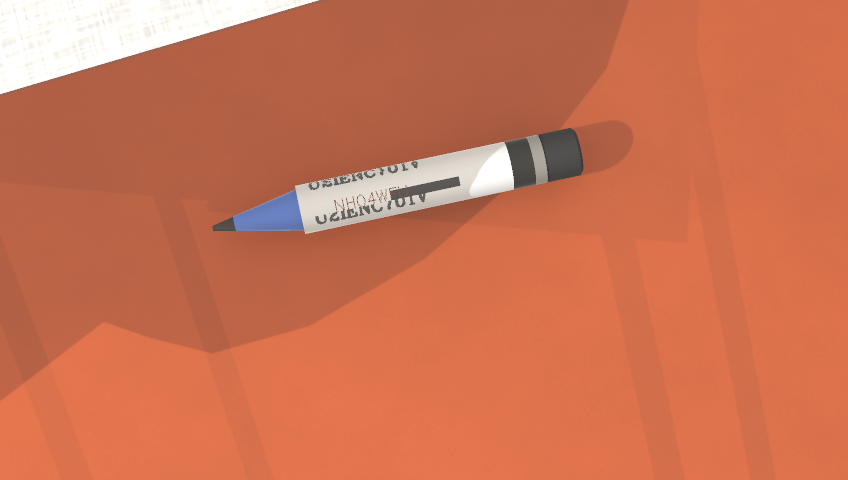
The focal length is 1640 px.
what is distance of the marker at pixel 417,185 to the camera
Use cm.
56.0
How far away from the viewer does pixel 779,31 sit? Use cm.
59.4
From where this photo was taken, how far away is pixel 553,126? Use cm.
58.4
From where this photo was taken, how far away is pixel 567,140? Use cm.
56.5
depth of pixel 223,448
Use cm.
55.2
Can you tell if pixel 306,373 is more than 100 cm away from the camera?
no
Please tell me the depth of pixel 31,292 as seen from the camera. Use cm.
56.7
